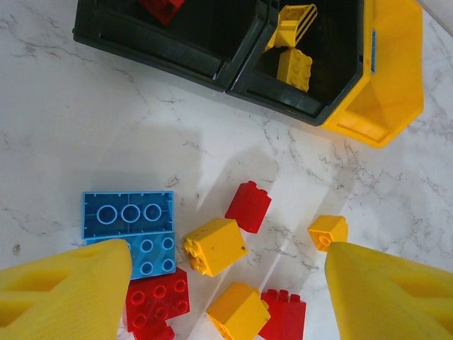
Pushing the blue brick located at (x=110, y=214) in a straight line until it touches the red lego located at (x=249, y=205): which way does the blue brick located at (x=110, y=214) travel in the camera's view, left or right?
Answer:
right
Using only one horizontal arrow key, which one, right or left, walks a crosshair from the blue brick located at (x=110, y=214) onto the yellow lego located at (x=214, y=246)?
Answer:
right
